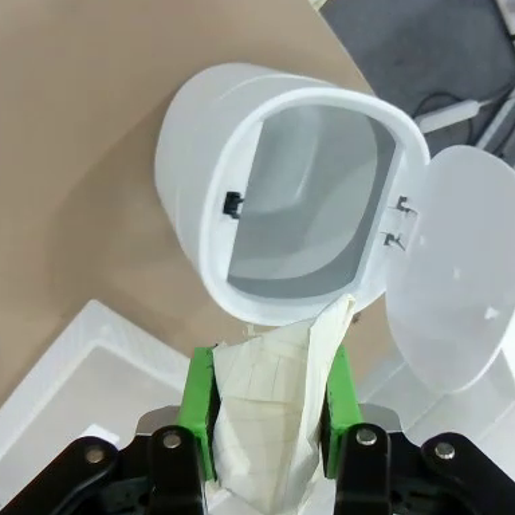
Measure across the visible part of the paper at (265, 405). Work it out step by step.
Physical size ≈ 2.6 cm
Edge pixels: (220, 396), (320, 417)
Size in the image = sqrt((320 - 220)^2 + (417 - 396)^2) = 102 px
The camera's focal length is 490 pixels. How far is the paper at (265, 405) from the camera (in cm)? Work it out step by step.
Distance = focal length * physical size / size in the image = 490 * 2.6 / 102 = 12.5 cm
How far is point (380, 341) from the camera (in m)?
0.515
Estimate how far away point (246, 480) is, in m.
0.110
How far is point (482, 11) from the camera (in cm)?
144.5
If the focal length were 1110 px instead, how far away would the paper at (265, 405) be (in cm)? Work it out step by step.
Distance = focal length * physical size / size in the image = 1110 * 2.6 / 102 = 28.3 cm
